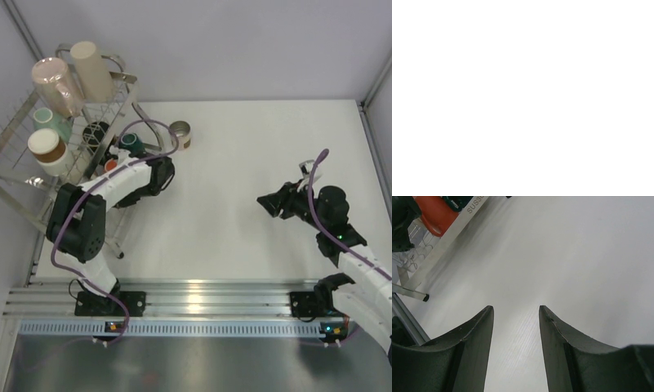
gripper approach distance the orange mug at (434, 214): 32.4 cm
lateral gap from the gripper to the orange mug at (434, 214): Left by 20.2 cm
